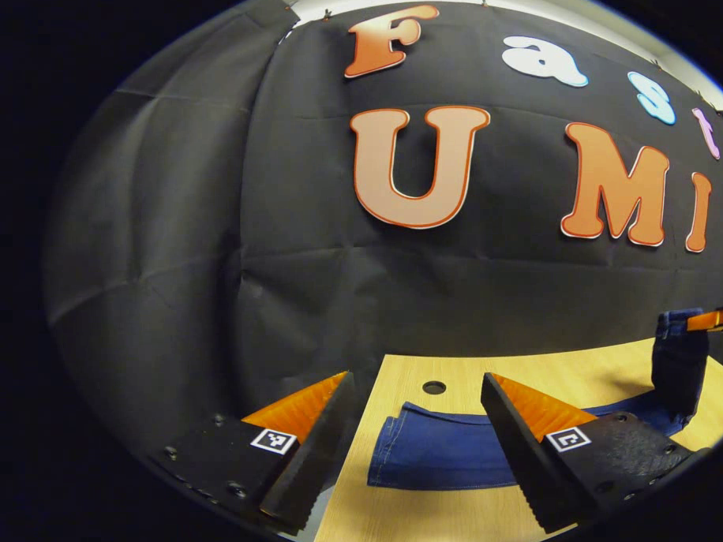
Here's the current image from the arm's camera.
[request] From this vantage point, how far off is the point at (352, 234)? Give it in metres. Reply in plain English.
[reply] The point at (352, 234) sits about 0.598 metres away.
[request] I'm trying to figure out if the jeans @ (436, 454) or the table @ (463, 373) is closer to the camera. Which? Reply in plain English.
[reply] It looks like the jeans is nearer.
[request] Where along the depth axis is the point at (344, 239), counting from the camera? Give it in metres. Reply in plain English.
[reply] About 0.603 metres.
[request] Has the point at (431, 253) got more than 0.4 metres of space between it and the camera?
[reply] Yes
[request] what depth is the point at (354, 147) at
Give it in metres. Reply in plain English.
[reply] 0.551 metres from the camera.
[request] From the camera, how far is the point at (511, 428)? Give it in metres. Reply in plain English.
[reply] Around 0.076 metres.
